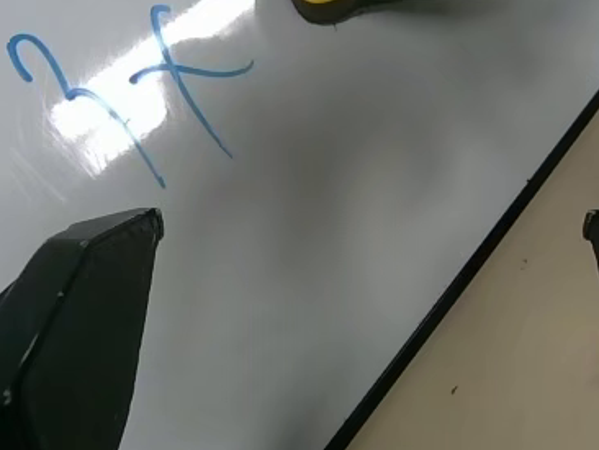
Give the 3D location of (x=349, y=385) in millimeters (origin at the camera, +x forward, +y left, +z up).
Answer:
(175, -13, -42)

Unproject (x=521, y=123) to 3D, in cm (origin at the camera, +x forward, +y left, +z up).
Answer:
(20.9, -7.3, 3.3)

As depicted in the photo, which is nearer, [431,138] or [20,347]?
[20,347]

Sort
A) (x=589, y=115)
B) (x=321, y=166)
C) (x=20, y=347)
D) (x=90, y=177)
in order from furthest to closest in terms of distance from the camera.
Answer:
(x=589, y=115) > (x=321, y=166) > (x=90, y=177) > (x=20, y=347)

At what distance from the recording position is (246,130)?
0.172 meters

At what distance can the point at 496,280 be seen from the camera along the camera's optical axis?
0.195m

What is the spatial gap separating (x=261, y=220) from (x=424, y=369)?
0.063 m

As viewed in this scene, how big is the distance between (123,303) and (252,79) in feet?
0.331

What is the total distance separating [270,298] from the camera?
16.9cm

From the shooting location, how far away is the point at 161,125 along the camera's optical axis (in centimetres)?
16.3

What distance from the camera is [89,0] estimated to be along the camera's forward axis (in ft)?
0.523

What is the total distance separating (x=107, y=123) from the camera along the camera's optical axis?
158 millimetres

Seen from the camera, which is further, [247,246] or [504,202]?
[504,202]

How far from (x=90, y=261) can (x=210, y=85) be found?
10.2 cm

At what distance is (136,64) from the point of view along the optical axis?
162 mm

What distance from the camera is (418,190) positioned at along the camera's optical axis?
0.625 feet

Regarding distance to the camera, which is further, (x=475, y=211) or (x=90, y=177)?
(x=475, y=211)

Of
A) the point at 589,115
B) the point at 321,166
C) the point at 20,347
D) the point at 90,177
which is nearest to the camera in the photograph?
the point at 20,347

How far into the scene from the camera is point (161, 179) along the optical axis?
0.531ft

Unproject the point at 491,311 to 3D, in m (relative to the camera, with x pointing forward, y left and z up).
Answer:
(0.192, -0.057, -0.026)

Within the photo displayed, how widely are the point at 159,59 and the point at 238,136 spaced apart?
1.11 inches

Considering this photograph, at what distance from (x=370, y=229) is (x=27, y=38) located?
10.1 centimetres
